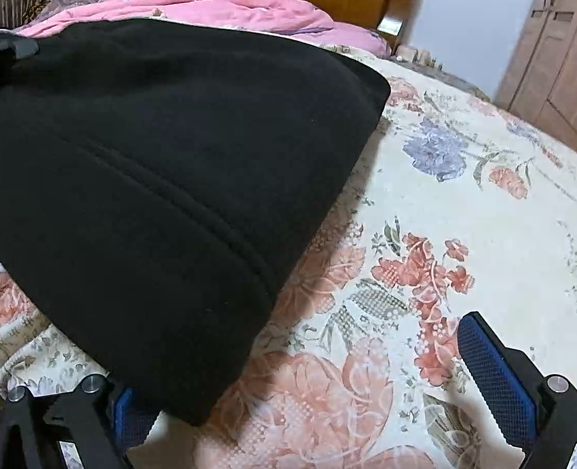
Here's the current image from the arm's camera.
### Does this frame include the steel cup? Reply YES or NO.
NO

### Give the pixel coordinates of the floral bedspread. If it isn't there, say "not visible".
column 481, row 207

### black fleece pants visible? Reply YES or NO.
YES

### Tell which is farther away: the surface at column 169, row 261 or the surface at column 517, row 238.
the surface at column 517, row 238

### please estimate depth for the surface at column 524, row 19
No need to be exact.
103 cm

